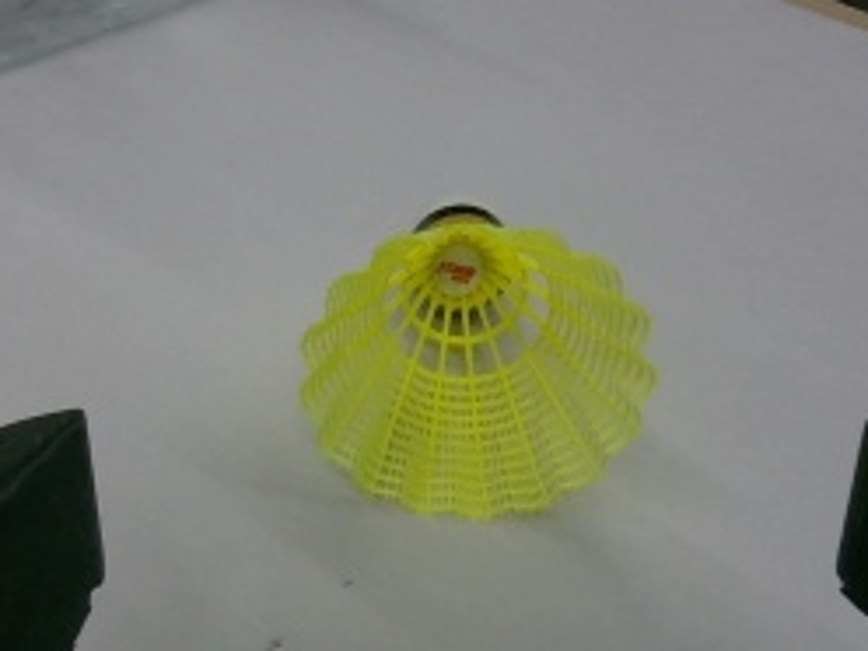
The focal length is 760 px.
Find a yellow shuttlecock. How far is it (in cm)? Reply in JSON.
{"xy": [481, 372], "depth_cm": 17.7}
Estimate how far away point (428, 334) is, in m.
0.180
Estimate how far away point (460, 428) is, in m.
0.169
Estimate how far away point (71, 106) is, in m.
0.242
